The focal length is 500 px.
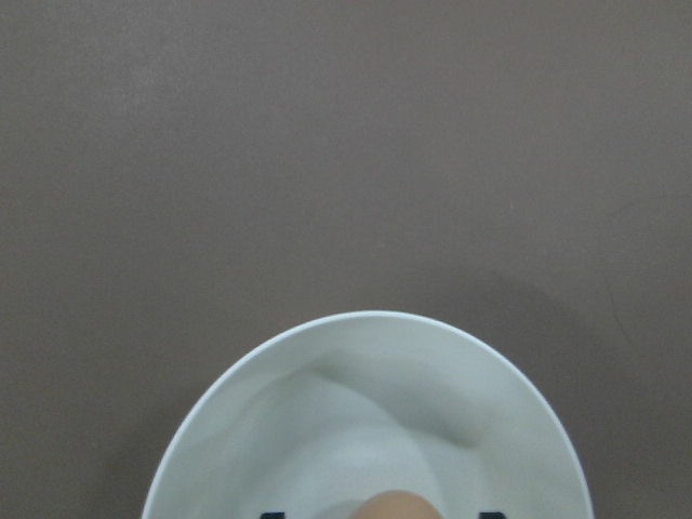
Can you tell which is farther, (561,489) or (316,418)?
(316,418)

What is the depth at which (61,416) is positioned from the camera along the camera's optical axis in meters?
0.16

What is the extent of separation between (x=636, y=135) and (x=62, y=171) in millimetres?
236

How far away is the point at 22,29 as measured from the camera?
0.625 ft

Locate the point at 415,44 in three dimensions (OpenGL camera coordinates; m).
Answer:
(0.030, 0.094, -0.216)

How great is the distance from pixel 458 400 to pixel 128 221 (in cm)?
13.0

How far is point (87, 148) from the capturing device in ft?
0.60

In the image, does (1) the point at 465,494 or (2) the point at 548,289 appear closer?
(1) the point at 465,494

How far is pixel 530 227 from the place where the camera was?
0.20 meters

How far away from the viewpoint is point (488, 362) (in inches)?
5.91

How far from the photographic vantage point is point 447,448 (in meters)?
0.17

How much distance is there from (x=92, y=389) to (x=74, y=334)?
0.064 ft

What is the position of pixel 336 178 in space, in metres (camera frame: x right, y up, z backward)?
(-0.004, 0.032, -0.195)

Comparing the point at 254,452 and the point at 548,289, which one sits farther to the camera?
the point at 548,289

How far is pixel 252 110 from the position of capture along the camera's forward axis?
19.7 centimetres

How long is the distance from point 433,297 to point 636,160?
0.377 ft

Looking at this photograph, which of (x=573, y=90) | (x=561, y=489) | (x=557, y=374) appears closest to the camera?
(x=561, y=489)

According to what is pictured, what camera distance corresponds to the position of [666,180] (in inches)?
8.67

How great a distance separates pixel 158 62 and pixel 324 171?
78 millimetres

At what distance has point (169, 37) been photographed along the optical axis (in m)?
0.20

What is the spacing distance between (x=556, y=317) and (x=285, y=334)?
4.51 inches

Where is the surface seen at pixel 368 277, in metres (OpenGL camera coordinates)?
(0.008, -0.006, -0.188)

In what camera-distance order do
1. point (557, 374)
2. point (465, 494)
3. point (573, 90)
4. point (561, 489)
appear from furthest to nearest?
point (573, 90)
point (557, 374)
point (465, 494)
point (561, 489)
